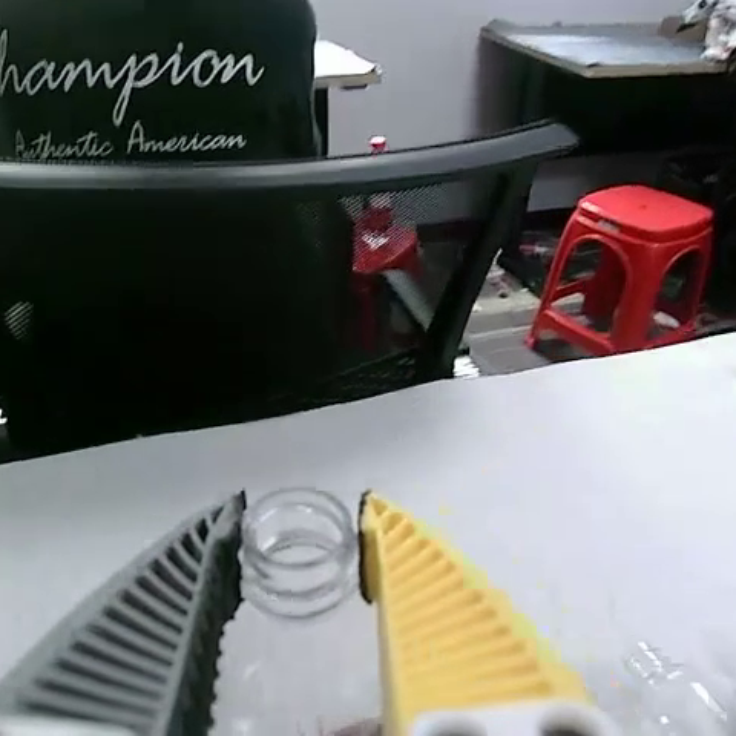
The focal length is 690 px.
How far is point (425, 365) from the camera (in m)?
0.688
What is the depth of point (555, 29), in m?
1.967
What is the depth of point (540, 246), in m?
2.249
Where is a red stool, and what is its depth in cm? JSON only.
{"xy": [644, 229], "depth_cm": 151.7}
